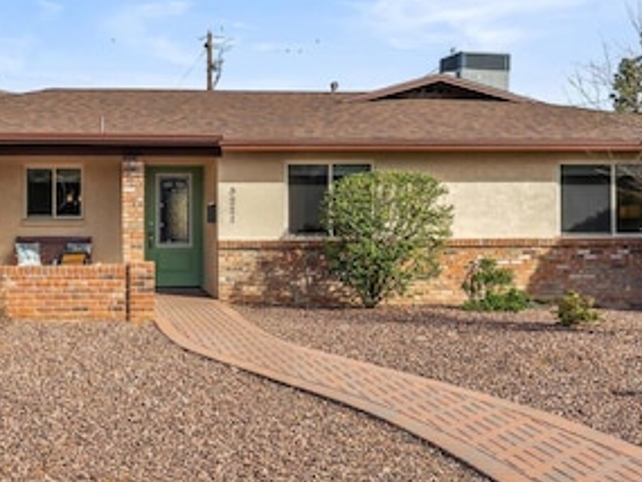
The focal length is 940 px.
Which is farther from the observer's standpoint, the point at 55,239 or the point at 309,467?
the point at 55,239

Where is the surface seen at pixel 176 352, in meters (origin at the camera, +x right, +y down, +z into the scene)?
(-1.49, 1.15, 9.71)

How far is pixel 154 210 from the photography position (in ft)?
52.8

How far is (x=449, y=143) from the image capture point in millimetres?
15372

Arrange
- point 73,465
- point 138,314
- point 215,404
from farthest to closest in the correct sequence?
point 138,314 > point 215,404 > point 73,465

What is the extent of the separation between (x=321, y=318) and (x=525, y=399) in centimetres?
536

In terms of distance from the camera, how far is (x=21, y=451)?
19.4 feet

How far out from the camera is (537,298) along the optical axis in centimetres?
1604

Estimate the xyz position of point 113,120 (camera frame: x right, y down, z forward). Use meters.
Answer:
(-3.61, -2.11, 16.13)

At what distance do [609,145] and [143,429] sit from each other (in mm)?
11294

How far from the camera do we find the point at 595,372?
942cm

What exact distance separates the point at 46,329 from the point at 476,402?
5.17m

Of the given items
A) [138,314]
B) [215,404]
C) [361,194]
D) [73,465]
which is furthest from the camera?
[361,194]

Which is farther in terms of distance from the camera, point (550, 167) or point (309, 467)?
point (550, 167)

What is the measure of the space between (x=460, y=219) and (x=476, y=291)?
1.33 m

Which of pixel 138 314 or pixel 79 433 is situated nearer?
pixel 79 433

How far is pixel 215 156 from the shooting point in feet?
48.1

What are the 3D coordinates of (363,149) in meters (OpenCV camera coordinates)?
(0.65, -1.45, 15.19)

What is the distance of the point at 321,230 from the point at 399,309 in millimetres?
1785

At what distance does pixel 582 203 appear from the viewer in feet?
53.9

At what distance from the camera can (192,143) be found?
13851 millimetres

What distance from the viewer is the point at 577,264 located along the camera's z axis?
16.2 meters

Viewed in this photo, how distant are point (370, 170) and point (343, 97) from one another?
439cm
